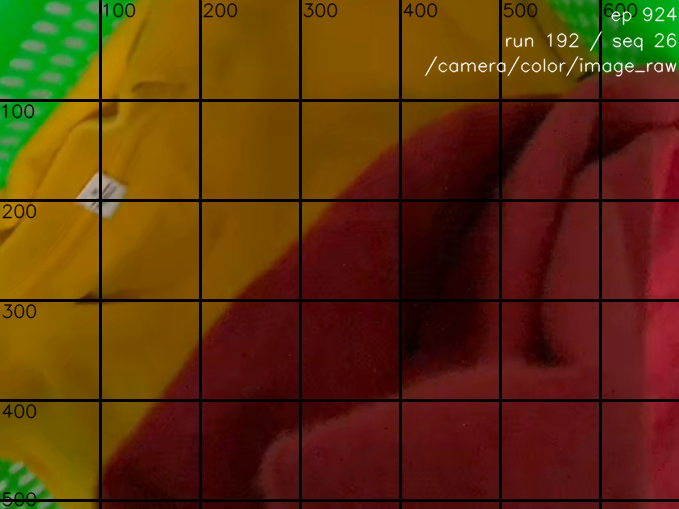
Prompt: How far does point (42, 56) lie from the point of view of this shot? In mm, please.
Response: 237 mm

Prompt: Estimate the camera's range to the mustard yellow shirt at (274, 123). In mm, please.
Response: 255 mm

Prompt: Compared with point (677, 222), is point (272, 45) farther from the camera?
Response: yep

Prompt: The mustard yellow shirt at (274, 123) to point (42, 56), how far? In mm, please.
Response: 77 mm

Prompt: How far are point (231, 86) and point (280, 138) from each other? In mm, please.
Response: 25 mm

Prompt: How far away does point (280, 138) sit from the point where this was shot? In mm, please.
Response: 256 mm

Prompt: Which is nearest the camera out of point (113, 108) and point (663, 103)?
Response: point (663, 103)

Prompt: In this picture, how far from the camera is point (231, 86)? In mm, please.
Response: 255 mm

